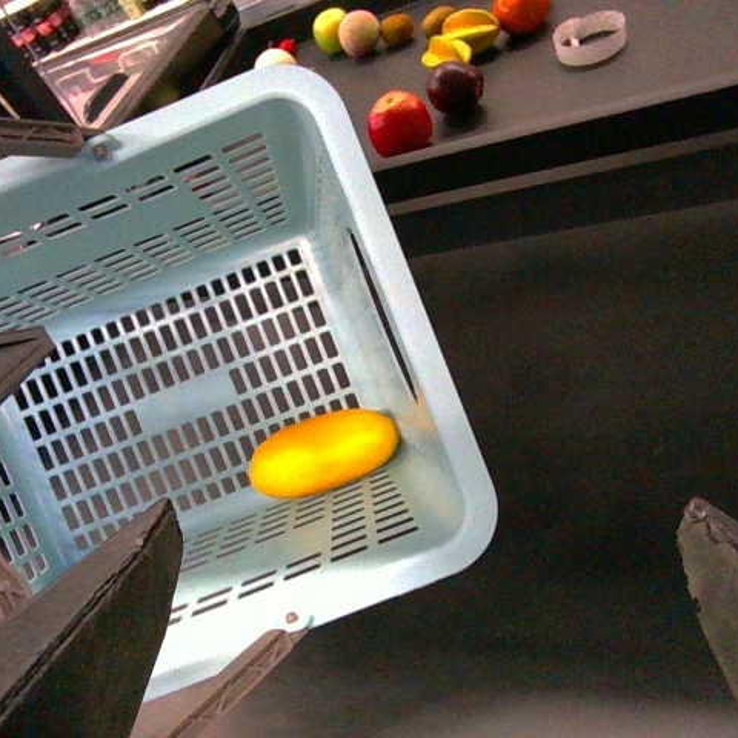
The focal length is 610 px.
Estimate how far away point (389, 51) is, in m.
1.141
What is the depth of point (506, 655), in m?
0.448
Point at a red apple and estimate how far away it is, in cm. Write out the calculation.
Position in the image: (398, 122)
Edge pixels: (368, 130), (430, 113)
Apparent size = sqrt((430 - 368)^2 + (130 - 113)^2) = 64 px
Actual size: about 9.3 cm
Distance = focal length * actual size / apparent size = 610 * 9.3 / 64 = 88.6 cm
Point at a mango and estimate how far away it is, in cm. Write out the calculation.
Position in the image: (322, 452)
Edge pixels: (312, 418), (335, 488)
Apparent size = sqrt((335 - 312)^2 + (488 - 418)^2) = 74 px
Actual size: about 5.6 cm
Distance = focal length * actual size / apparent size = 610 * 5.6 / 74 = 46.2 cm
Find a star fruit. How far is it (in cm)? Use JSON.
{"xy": [465, 31], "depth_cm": 99.6}
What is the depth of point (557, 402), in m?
0.565
